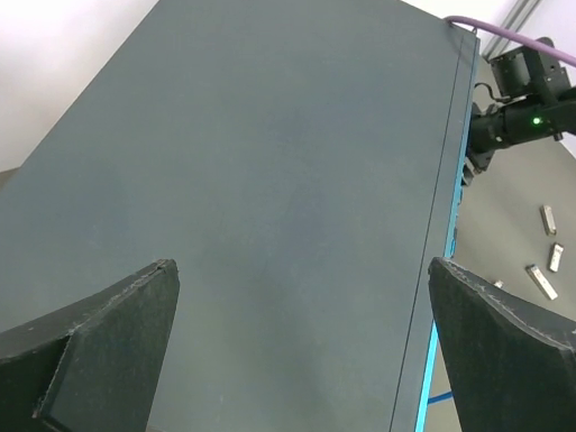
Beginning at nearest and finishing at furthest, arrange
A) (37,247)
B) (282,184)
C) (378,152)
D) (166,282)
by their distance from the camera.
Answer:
(166,282) → (37,247) → (282,184) → (378,152)

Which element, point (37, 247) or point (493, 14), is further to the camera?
point (493, 14)

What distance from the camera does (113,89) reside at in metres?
0.320

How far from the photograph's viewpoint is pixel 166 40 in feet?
1.156

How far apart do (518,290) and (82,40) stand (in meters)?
0.692

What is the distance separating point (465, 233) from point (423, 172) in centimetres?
40.1

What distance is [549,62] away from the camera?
514mm

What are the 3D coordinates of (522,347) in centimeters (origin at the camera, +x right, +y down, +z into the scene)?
(4.6, 2.6, 8.4)

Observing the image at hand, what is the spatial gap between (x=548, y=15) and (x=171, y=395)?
99.1 cm

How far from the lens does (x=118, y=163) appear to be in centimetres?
29.5

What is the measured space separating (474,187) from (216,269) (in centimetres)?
61.2

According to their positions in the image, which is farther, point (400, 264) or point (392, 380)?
point (400, 264)

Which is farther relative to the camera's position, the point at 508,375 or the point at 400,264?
the point at 400,264

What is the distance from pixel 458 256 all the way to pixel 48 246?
58.8cm

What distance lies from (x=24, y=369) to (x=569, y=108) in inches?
22.61

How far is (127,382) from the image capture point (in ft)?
0.362

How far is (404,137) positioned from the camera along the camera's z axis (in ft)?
1.198

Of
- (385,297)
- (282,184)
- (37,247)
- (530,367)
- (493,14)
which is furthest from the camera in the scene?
(493,14)

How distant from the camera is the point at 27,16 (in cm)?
44.8

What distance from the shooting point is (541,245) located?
72.1cm

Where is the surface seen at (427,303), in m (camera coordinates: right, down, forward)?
(0.096, 0.060, 0.299)

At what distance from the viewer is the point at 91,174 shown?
0.940 feet

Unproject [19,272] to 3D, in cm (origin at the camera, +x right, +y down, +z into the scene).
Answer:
(-15.2, 3.2, 25.0)
